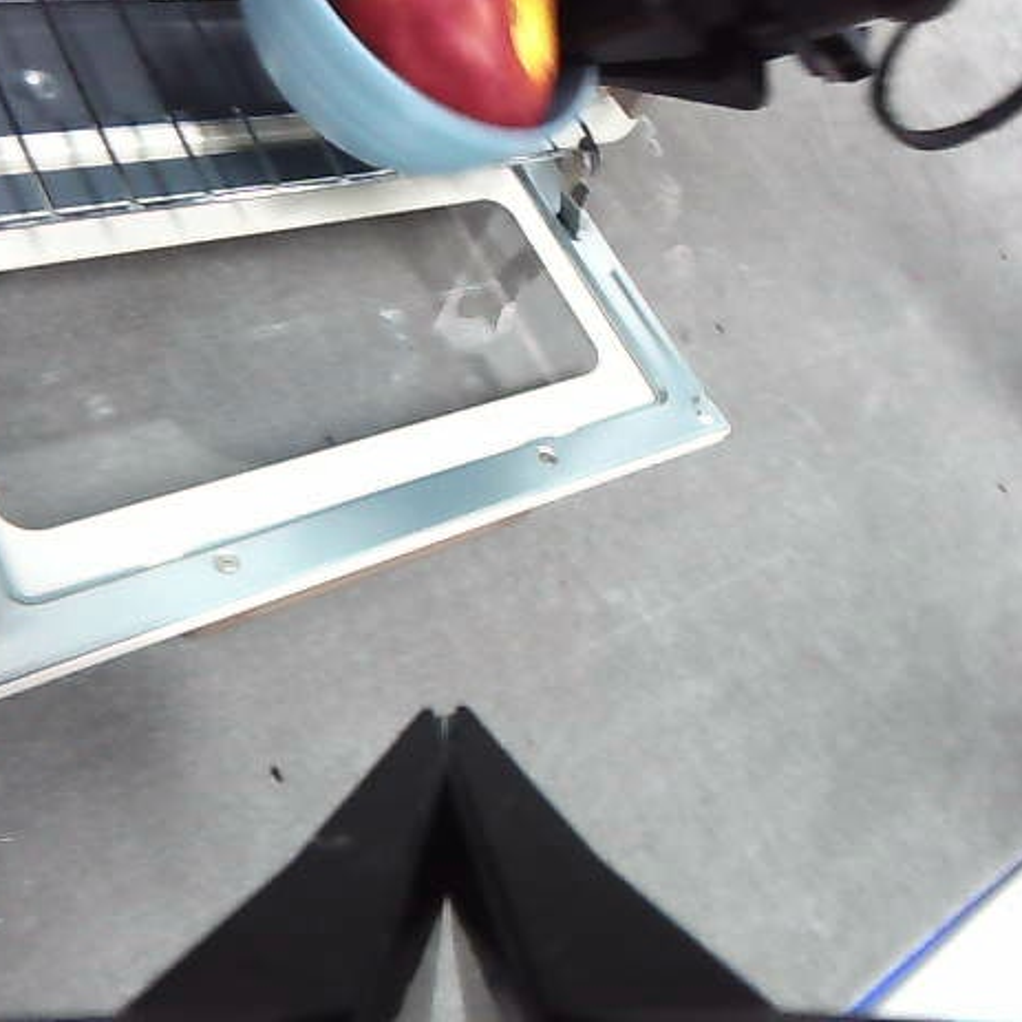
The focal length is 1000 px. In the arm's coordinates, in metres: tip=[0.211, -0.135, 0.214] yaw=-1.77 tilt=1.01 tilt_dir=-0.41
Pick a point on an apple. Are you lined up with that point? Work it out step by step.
Apple: at (466, 29)
Going straight down, the gripper lands at: (224, 994)
Error right in the image ≈ 0.020 m
Error up in the image ≈ 0.241 m
Image right, in the arm's axes = (cos(yaw), sin(yaw)) = (cos(-1.77), sin(-1.77)) = (-0.198, -0.980)
Image up, in the arm's axes = (-sin(yaw), cos(yaw)) = (0.980, -0.198)
Move = error right · image right + error up · image up = 0.020 · (-0.198, -0.980) + 0.241 · (0.980, -0.198) = (0.232, -0.067) m
Goal = tip + move = (0.211, -0.135) + (0.232, -0.067) = (0.443, -0.202) m
Length of the move = √(0.232² + (-0.067)²) = 0.241 m
Lined up (within 0.02 m)? 0.241 ≥ 0.02, so no
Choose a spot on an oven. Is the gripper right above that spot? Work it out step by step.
Oven: at (153, 365)
Going straight down, the gripper lands at: (224, 994)
Error right in the image ≈ -0.054 m
Error up in the image ≈ 0.200 m
Image right, in the arm's axes = (cos(yaw), sin(yaw)) = (cos(-1.77), sin(-1.77)) = (-0.198, -0.980)
Image up, in the arm's axes = (-sin(yaw), cos(yaw)) = (0.980, -0.198)
Move = error right · image right + error up · image up = -0.054 · (-0.198, -0.980) + 0.200 · (0.980, -0.198) = (0.207, 0.013) m
Goal = tip + move = (0.211, -0.135) + (0.207, 0.013) = (0.418, -0.122) m
Length of the move = √(0.207² + 0.013²) = 0.207 m
Lined up (within 0.02 m)? 0.207 ≥ 0.02, so no
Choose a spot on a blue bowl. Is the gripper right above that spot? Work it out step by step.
Blue bowl: at (325, 71)
Going straight down, the gripper lands at: (224, 994)
Error right in the image ≈ -0.018 m, ignoring height (the point only appears right of the landing spot because of the viewpoint)
Error up in the image ≈ 0.226 m
Image right, in the arm's axes = (cos(yaw), sin(yaw)) = (cos(-1.77), sin(-1.77)) = (-0.198, -0.980)
Image up, in the arm's axes = (-sin(yaw), cos(yaw)) = (0.980, -0.198)
Move = error right · image right + error up · image up = -0.018 · (-0.198, -0.980) + 0.226 · (0.980, -0.198) = (0.225, -0.027) m
Goal = tip + move = (0.211, -0.135) + (0.225, -0.027) = (0.436, -0.162) m
Length of the move = √(0.225² + (-0.027)²) = 0.227 m
Lined up (within 0.02 m)? 0.227 ≥ 0.02, so no
